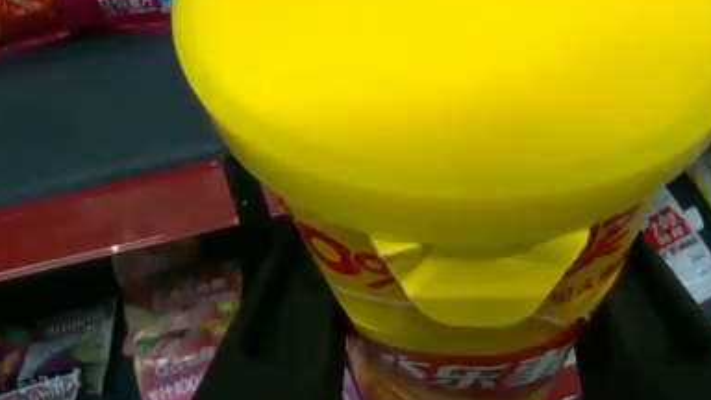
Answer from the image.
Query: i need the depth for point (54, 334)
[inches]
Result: Around 30.6 in
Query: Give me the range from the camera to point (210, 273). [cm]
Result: Around 79.5 cm
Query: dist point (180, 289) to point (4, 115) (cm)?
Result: Around 41.3 cm
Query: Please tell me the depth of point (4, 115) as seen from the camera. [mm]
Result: Around 405 mm
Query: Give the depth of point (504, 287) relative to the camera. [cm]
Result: Around 6.1 cm
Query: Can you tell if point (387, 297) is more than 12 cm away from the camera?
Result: No
